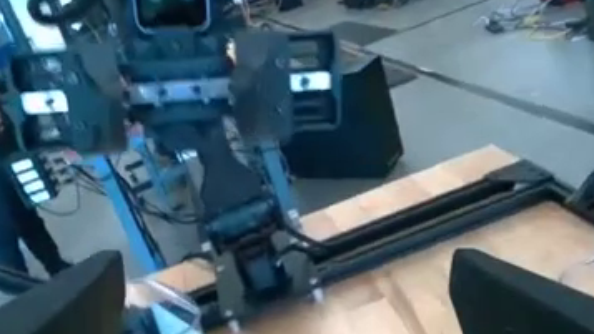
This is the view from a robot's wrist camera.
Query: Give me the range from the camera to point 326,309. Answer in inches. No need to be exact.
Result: 25in
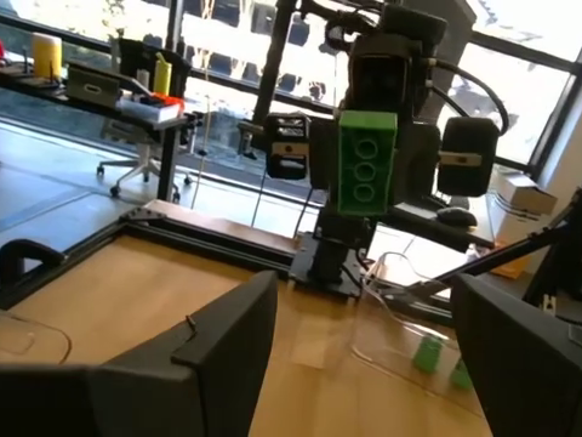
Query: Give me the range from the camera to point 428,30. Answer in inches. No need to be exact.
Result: 13in
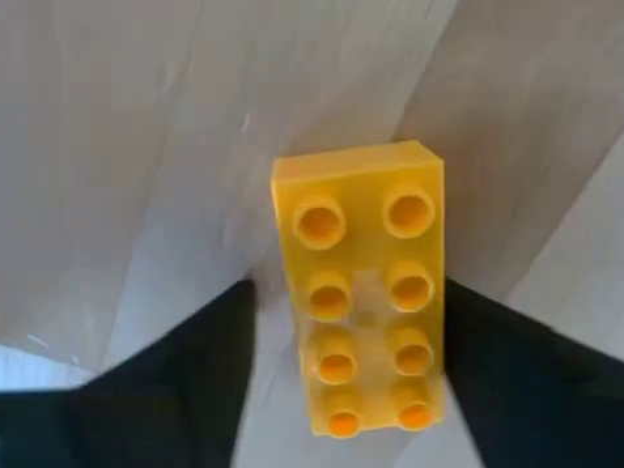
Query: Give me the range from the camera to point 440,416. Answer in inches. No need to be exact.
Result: 4in
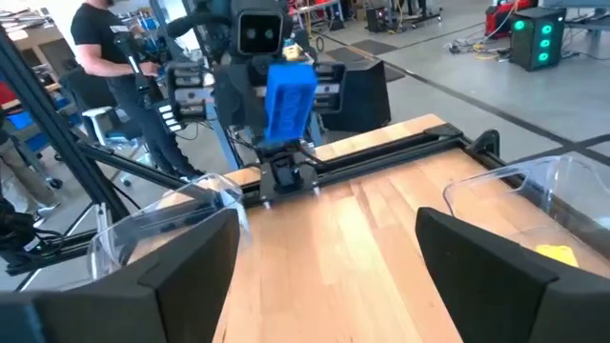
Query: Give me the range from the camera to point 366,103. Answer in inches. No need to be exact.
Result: 100in
